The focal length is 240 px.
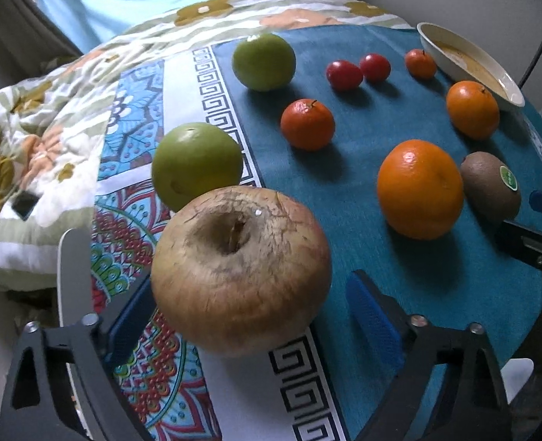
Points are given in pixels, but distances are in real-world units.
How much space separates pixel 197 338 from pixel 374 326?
0.068m

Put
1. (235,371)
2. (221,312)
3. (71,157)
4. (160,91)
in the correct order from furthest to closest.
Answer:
(71,157) → (160,91) → (235,371) → (221,312)

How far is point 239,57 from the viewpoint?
0.170 meters

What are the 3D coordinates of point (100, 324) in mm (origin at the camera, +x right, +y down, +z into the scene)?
(-59, 38, 63)

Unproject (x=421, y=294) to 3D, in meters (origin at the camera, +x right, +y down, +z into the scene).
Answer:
(0.105, 0.053, 0.138)

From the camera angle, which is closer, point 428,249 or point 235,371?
point 235,371

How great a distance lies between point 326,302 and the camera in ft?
0.467

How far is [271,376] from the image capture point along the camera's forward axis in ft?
0.411

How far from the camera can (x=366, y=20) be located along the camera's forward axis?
636 millimetres

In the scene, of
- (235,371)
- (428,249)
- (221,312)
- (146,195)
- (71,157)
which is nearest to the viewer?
(221,312)

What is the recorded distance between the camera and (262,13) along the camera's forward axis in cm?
65.6

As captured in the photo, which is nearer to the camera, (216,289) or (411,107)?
(216,289)

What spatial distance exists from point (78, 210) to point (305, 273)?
1.635ft

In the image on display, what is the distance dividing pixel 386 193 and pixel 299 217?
7.0 cm

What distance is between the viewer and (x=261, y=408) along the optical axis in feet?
0.382

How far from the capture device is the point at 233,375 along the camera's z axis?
0.126m

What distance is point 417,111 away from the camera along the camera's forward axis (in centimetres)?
20.3

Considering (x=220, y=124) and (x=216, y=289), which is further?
(x=220, y=124)

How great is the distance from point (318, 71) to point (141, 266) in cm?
26.1

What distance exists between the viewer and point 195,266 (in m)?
0.075

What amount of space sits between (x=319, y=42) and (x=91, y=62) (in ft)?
2.967

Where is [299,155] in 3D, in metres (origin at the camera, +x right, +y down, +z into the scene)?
(0.023, -0.051, 0.184)

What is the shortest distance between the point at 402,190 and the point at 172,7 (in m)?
1.522
